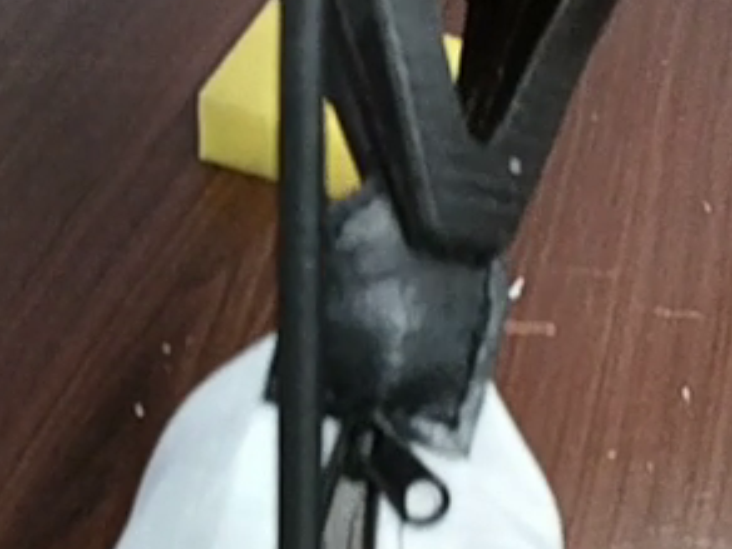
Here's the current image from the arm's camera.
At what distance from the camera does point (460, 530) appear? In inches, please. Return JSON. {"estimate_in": 4.5}
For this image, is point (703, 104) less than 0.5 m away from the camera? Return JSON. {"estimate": true}
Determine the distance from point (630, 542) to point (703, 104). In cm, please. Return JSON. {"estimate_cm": 21.0}
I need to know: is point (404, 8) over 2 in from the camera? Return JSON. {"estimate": true}
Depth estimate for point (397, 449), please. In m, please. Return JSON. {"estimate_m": 0.116}
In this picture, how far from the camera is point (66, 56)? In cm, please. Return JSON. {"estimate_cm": 33.2}
